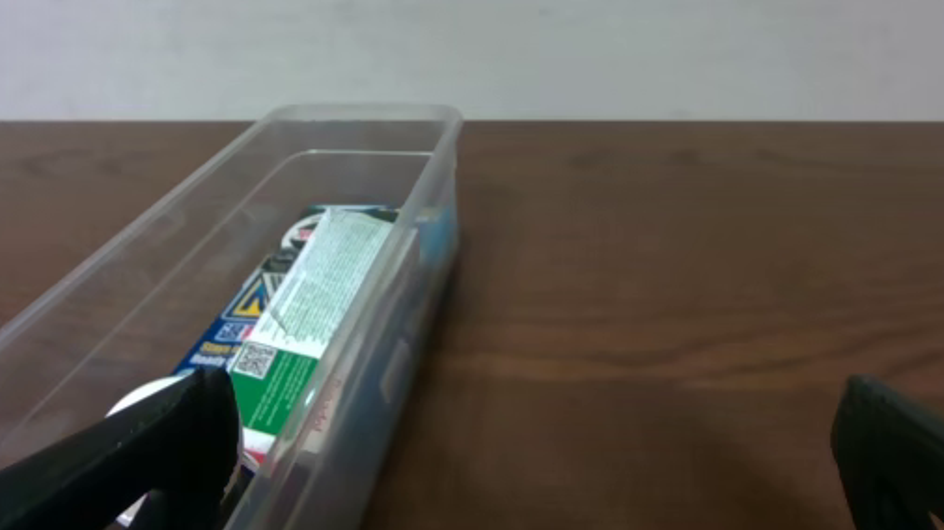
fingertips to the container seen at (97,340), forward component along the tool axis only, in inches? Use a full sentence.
The gripper's remaining advance to be level with the container seen at (97,340) is 5.6 in.
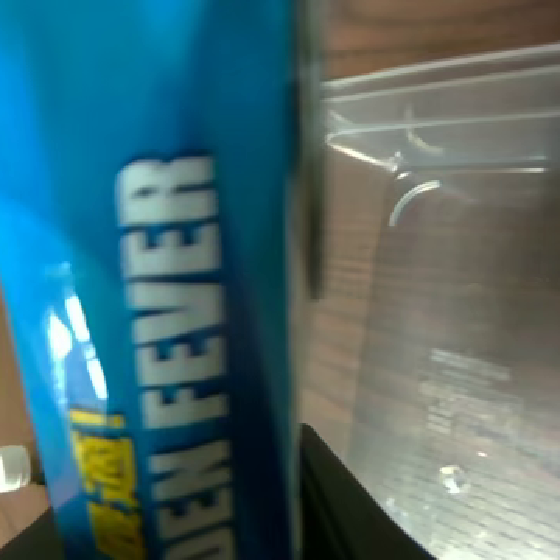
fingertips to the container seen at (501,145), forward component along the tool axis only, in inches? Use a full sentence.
The gripper's remaining advance to be level with the container seen at (501,145) is 6.4 in.
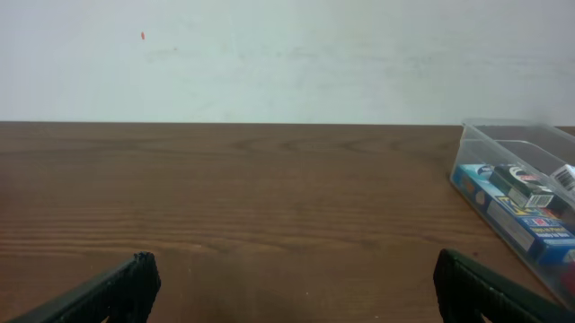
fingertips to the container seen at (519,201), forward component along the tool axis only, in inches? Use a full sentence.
The gripper's remaining advance to be level with the container seen at (519,201) is 8.8 in.
